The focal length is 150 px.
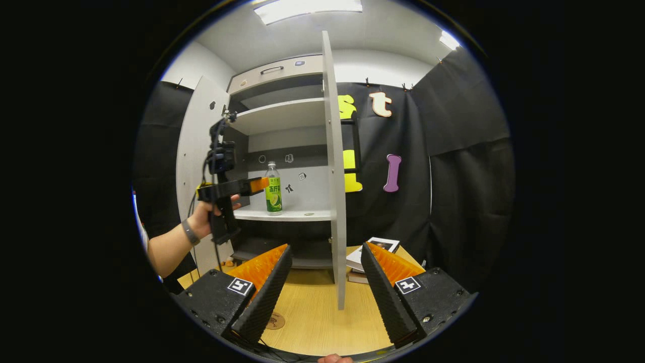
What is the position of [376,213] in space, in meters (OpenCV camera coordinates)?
(0.383, 0.163, 1.045)

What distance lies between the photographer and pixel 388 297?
62mm

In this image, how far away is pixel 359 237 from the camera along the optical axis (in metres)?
1.060

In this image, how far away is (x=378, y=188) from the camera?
1024mm

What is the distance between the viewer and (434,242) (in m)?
0.955

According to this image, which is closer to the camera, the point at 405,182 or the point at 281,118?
the point at 281,118

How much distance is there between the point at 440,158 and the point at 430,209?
0.492 m

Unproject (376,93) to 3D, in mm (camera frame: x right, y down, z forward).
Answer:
(460, -975, 941)

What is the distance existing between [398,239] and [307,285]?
89.5cm

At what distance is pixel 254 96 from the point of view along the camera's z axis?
521 millimetres

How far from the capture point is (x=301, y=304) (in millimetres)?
369

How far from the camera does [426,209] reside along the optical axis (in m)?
1.035

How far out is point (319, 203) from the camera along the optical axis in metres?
0.778

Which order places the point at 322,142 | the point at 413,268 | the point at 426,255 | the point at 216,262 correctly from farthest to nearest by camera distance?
the point at 426,255 > the point at 322,142 > the point at 216,262 > the point at 413,268

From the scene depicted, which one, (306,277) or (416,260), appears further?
(416,260)

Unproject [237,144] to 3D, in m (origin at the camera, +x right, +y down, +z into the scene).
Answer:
(-0.449, -0.291, 0.668)

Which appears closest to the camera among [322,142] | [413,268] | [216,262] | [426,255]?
[413,268]

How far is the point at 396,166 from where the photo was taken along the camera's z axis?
1.012m

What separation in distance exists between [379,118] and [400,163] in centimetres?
42.0

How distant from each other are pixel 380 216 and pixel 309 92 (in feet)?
3.287

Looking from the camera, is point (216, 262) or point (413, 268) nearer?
point (413, 268)

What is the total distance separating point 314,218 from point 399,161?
866 mm

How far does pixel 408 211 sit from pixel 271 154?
1066 millimetres
